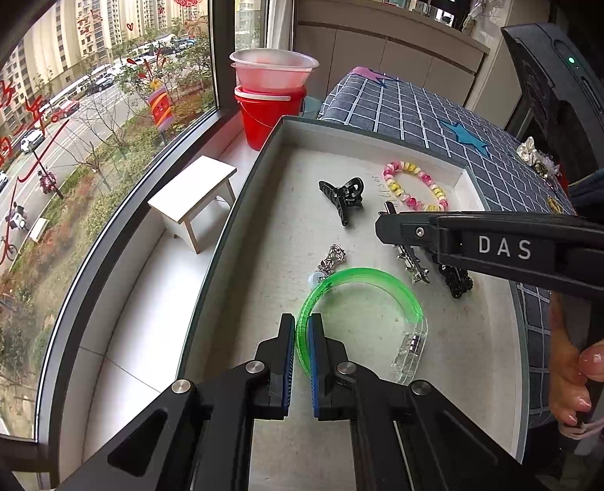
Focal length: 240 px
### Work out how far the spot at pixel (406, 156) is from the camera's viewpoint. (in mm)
Looking through the camera, the spot at pixel (406, 156) is about 223 mm away.

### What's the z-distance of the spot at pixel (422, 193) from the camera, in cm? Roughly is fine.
The distance between the lens and the spot at pixel (422, 193) is 21 cm.

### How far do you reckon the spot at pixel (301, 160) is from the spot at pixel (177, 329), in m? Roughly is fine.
A string stretched from the spot at pixel (301, 160) to the spot at pixel (177, 329) would measure 0.67 m.

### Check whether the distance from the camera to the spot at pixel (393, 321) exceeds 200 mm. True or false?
false

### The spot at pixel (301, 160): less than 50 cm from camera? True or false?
true

